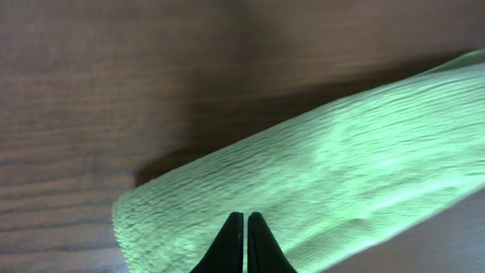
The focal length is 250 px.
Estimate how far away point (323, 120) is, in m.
0.165
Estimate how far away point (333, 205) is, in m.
0.171
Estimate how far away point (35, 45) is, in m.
0.164
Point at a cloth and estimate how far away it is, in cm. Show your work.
Location: (349, 173)
Endpoints: (290, 120), (349, 256)
Apparent span = √((349 - 290)² + (256 - 120)²) = 148 px
Real span ≈ 10.6 cm
Depth = focal length · real span / apparent span = 250 · 10.6 / 148 = 17.9 cm
